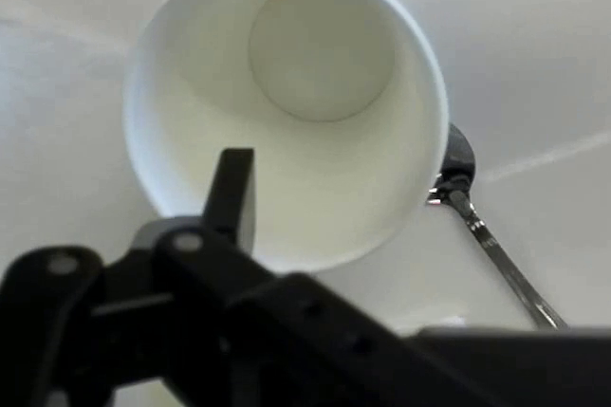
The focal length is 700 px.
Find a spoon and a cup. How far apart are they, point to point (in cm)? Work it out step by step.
Spoon: pixel (498, 245), depth ≈ 30.4 cm
Cup: pixel (289, 126), depth ≈ 30.2 cm
Offset across the image ≈ 10.5 cm
Depth offset = 30.4 − 30.2 = 0.2 cm
Distance = √(offset across the image² + depth offset²) = √(10.5² + 0.2²) = 10.5 cm
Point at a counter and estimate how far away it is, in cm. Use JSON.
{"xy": [578, 18], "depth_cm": 27.8}
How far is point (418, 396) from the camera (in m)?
0.074
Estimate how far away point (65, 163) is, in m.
0.323
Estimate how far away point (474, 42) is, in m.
0.286
